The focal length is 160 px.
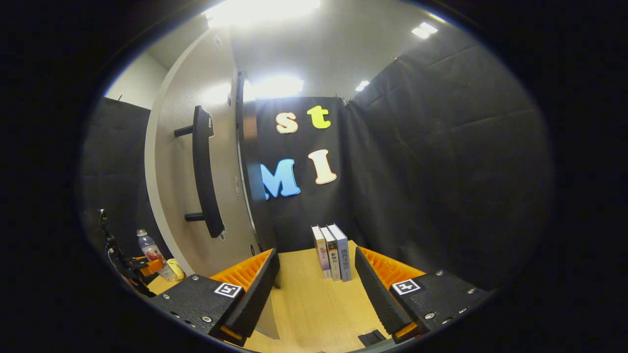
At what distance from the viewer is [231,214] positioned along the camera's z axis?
30.6 centimetres

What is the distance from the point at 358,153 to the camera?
120.6 centimetres

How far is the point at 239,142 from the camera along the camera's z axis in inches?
15.93

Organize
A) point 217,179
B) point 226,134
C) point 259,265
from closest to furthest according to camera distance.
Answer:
point 259,265, point 217,179, point 226,134

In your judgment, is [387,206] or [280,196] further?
[280,196]

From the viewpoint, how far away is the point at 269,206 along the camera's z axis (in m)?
1.141

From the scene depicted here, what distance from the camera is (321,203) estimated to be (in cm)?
119.8

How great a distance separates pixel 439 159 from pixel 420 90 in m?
0.413

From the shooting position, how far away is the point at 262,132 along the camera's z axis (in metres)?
1.216

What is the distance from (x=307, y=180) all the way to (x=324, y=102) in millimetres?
954

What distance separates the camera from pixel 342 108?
4.770 feet

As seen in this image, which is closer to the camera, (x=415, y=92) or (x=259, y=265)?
(x=259, y=265)

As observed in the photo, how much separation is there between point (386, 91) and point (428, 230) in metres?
0.969

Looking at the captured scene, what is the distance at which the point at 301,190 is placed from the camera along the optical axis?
3.921 feet

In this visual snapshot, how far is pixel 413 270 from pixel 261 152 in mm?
1254

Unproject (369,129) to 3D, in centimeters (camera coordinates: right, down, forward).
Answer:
(41.9, -43.8, 109.6)

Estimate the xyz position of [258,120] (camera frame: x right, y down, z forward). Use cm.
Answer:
(-49.1, -58.7, 122.2)
